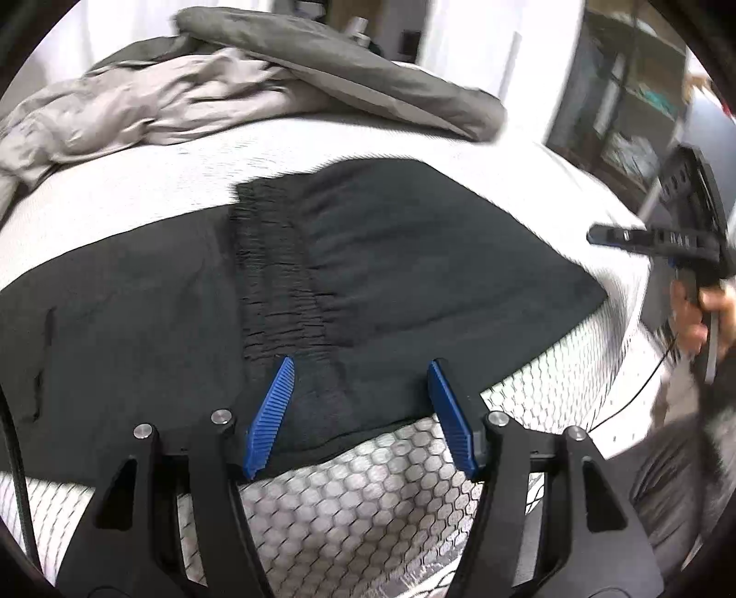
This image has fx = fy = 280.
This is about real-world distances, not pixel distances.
Euclidean the point at (553, 462)–the point at (481, 460) = 2.6 centimeters
sensor-to-point at (504, 425) distance = 7.3 centimeters
the point at (553, 462) depth (from camera) = 6.1 centimeters
the point at (481, 460) z distance from camera = 6.6 centimeters
